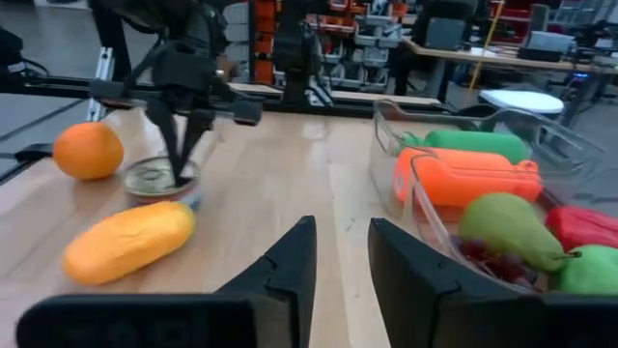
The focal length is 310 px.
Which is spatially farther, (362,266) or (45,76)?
(45,76)

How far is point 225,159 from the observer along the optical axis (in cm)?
48.5

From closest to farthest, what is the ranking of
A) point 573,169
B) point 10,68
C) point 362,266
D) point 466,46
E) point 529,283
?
1. point 529,283
2. point 362,266
3. point 573,169
4. point 10,68
5. point 466,46

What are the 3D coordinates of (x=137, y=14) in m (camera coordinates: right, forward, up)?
(-0.170, 0.305, 0.159)

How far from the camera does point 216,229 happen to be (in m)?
0.353

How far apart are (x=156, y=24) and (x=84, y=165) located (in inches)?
7.66

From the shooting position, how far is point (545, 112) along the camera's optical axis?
1.690m

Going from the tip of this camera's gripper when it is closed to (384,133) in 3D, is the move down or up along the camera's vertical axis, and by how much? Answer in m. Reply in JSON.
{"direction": "up", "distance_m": 0.075}

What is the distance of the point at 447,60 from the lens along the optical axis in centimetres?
229.4

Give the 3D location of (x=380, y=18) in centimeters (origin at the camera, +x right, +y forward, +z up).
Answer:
(45.9, 202.7, 102.7)

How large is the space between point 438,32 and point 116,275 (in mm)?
2304

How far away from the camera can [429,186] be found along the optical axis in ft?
1.208

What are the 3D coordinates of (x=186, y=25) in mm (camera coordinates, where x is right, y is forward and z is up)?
(-136, 341, 166)

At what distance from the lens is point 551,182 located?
0.388 metres

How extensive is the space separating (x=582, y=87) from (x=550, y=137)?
2.437 meters

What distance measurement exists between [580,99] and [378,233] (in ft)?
9.526

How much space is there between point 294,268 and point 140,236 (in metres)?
0.258

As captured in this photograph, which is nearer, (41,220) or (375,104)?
(41,220)

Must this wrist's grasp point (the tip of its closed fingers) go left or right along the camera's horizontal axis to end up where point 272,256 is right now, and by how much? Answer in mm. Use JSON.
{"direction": "left", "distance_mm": 19}

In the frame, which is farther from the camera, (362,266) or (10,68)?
(10,68)

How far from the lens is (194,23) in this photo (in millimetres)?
344

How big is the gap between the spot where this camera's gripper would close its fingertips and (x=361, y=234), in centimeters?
26.7

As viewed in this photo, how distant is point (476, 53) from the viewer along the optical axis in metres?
2.045

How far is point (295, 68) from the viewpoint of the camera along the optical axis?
2.110ft

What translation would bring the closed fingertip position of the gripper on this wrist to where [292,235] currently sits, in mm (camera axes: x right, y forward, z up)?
(-16, -21, 2)

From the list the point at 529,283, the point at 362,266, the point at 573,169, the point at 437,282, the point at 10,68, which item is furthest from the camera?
the point at 10,68

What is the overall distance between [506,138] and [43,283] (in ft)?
1.875
